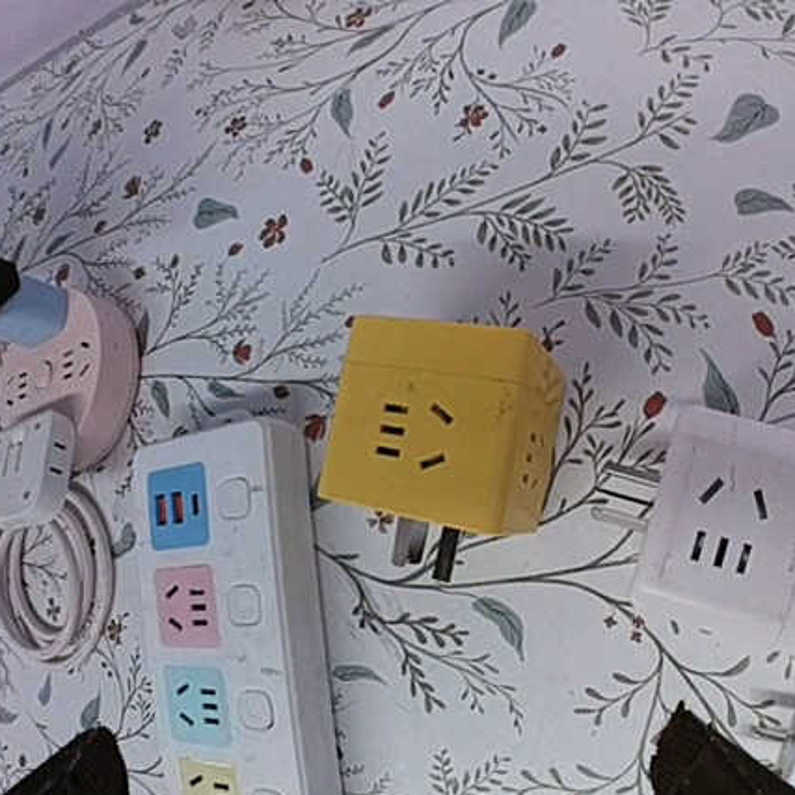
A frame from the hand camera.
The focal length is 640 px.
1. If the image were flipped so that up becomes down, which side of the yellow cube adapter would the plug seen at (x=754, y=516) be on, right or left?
Right
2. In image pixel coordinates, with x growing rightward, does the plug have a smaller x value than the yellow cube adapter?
No
